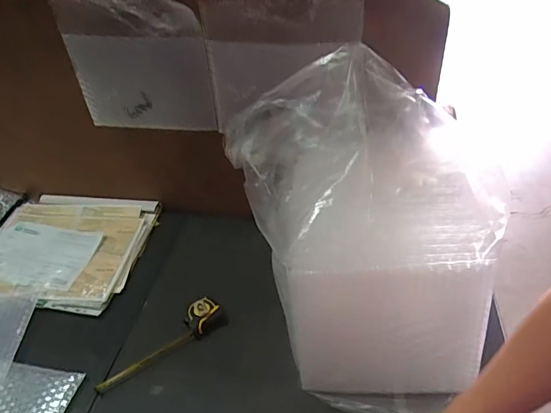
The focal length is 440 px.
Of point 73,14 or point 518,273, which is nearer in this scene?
point 73,14

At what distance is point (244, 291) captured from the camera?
0.78 meters

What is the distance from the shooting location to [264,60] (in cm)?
73.3

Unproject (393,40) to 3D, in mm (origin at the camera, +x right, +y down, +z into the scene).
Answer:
(232, -325, 845)

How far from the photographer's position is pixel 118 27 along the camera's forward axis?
717 millimetres

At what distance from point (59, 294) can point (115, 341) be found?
160mm

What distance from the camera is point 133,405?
65.9 cm

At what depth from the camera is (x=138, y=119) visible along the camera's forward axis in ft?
2.73

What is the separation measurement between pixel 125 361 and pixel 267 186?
36.5 centimetres

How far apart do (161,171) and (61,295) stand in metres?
0.30

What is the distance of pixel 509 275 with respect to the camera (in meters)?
1.59

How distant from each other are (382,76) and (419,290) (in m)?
0.29

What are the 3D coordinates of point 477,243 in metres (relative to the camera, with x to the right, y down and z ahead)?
(0.249, 0.046, 0.528)

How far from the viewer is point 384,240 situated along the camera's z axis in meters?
0.56

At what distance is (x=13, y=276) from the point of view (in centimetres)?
85.4

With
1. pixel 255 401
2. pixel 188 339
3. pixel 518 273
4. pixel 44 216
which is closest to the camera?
pixel 255 401

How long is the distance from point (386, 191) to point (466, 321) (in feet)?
0.65

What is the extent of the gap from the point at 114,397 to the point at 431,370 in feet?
1.53

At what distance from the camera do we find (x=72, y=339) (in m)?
0.74

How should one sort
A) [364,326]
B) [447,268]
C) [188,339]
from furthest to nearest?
[188,339]
[364,326]
[447,268]

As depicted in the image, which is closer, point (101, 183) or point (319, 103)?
point (319, 103)

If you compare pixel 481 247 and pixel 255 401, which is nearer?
pixel 481 247

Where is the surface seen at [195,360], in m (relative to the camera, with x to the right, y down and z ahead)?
(-0.128, 0.246, 0.704)
